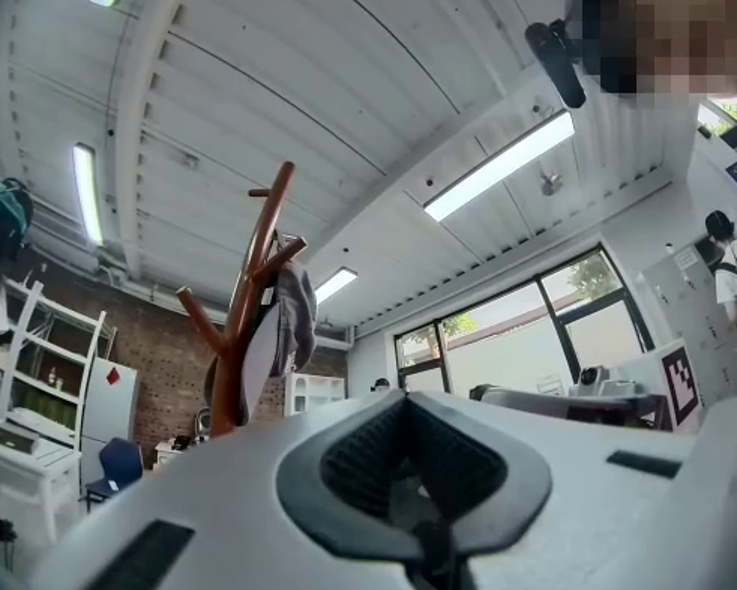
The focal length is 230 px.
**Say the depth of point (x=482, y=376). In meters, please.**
2.63 m

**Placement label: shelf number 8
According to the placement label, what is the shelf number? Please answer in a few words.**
Shelf number 8

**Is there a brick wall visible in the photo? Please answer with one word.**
Yes

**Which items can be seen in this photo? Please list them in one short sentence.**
The photo shows a wooden coat stand with a grey item hanging on it, white shelves, a dark blue chair, ceiling lights, windows and a black-and-white marker.

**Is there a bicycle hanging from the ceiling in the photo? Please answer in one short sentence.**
No, there is no bicycle hanging from the ceiling.

